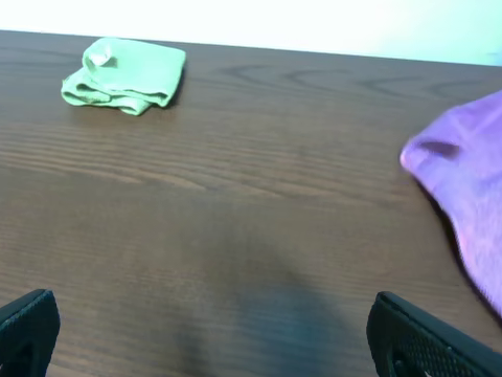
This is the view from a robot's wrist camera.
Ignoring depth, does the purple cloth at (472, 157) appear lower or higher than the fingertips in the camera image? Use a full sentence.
The purple cloth at (472, 157) is higher in the camera image.
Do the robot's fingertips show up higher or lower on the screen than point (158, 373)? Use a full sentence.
In the picture, the robot's fingertips appear higher than point (158, 373).
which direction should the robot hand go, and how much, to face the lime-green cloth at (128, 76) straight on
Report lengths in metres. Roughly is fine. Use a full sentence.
To face the lime-green cloth at (128, 76) head-on, the hand should translate 0.10 meters to the left and 0.01 meters up.
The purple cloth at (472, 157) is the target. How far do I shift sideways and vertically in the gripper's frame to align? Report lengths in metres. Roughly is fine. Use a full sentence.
In the end effector's frame, pointing the fingers straight at the purple cloth at (472, 157) calls for a shift of 0.26 meters to the right and 0.05 meters down.
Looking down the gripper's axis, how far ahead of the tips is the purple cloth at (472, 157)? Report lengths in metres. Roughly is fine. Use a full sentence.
Only counting the approach direction, the purple cloth at (472, 157) is forward of the fingertip plane by 0.25 meters.
